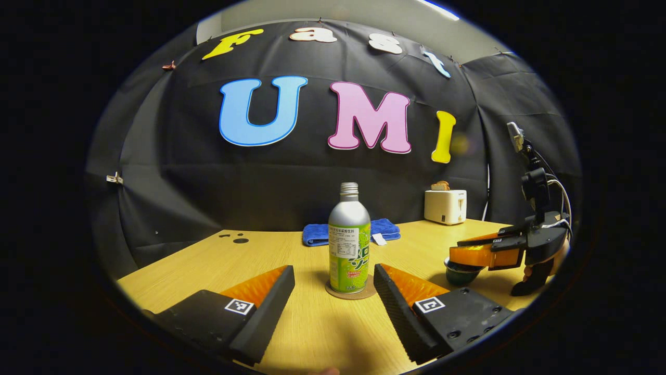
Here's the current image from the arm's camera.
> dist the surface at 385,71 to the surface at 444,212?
77.9 centimeters.
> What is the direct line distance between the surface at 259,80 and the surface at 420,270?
82.2 centimeters.
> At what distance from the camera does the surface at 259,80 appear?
45.4 centimeters.
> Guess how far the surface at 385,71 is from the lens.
54.5 centimeters.
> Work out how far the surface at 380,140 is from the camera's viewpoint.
60.0 centimeters.
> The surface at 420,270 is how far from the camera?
27.7 centimeters.
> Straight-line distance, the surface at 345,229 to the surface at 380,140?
50.8 centimeters.
